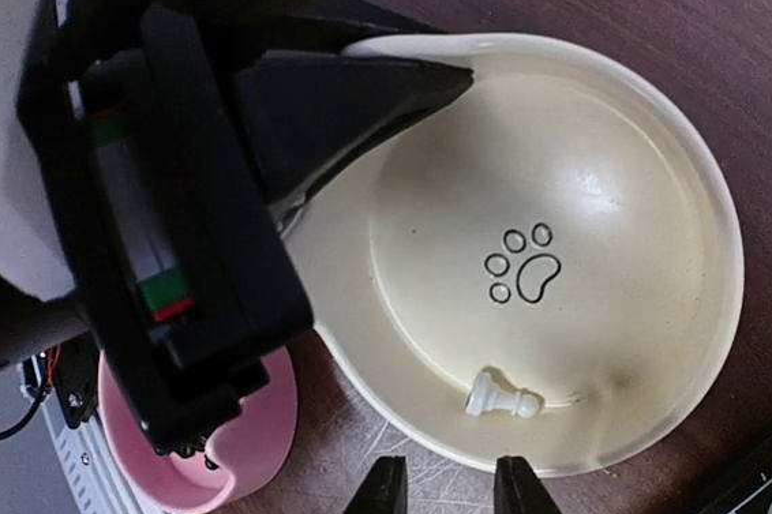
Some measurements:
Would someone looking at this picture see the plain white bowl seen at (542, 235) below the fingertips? no
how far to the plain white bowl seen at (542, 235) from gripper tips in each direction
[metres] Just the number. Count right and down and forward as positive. 0.028, -0.030, 0.063
